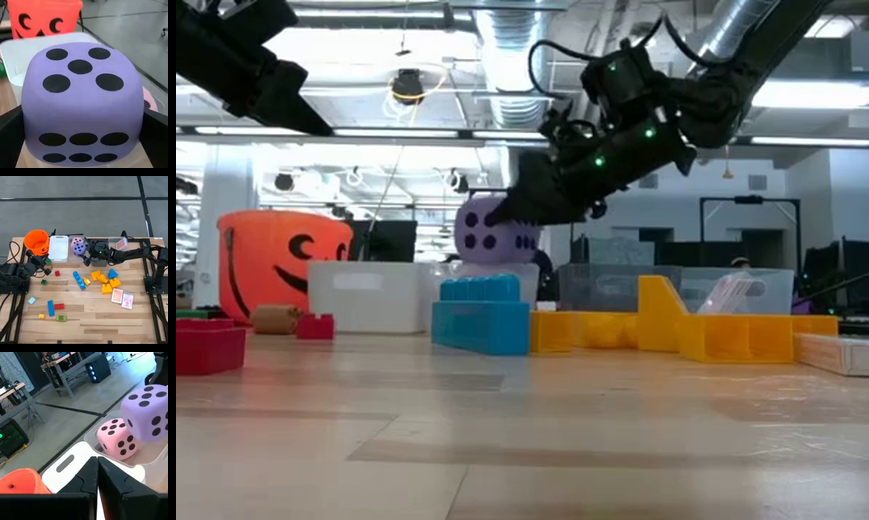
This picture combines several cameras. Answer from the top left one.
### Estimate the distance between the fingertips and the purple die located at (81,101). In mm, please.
30

